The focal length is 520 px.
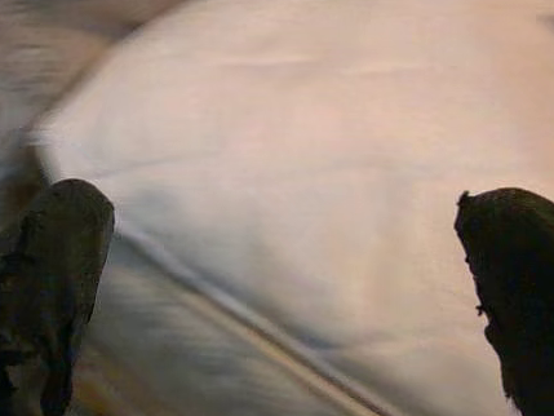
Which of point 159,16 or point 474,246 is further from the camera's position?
point 159,16

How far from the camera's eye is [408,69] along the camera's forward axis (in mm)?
407

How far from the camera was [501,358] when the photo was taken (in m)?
0.09

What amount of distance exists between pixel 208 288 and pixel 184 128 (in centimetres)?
11.3

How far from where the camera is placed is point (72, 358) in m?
0.08

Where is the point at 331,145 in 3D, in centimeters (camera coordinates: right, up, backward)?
(3.6, 4.2, -35.2)

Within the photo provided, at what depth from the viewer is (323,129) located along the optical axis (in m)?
0.36

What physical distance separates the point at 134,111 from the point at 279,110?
0.11 meters

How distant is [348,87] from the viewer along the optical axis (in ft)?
1.28

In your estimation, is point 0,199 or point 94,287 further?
point 0,199

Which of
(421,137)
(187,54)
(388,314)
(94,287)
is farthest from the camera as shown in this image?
(187,54)

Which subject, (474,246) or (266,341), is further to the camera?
(266,341)

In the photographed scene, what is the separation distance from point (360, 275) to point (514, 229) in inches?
8.82

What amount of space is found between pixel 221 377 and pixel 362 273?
0.522 ft

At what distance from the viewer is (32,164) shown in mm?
374

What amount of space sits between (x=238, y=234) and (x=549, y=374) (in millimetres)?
263

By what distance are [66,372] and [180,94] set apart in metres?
0.34

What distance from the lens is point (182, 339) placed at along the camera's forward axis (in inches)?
16.01

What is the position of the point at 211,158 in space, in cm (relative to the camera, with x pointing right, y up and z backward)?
(-4.5, 3.4, -35.4)

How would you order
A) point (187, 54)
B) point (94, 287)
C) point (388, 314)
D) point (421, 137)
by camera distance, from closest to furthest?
1. point (94, 287)
2. point (388, 314)
3. point (421, 137)
4. point (187, 54)

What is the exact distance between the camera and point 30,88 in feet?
1.19

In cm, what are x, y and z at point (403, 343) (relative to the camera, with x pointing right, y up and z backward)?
(6.8, -7.3, -29.7)

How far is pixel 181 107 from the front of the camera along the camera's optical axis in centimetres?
38.3
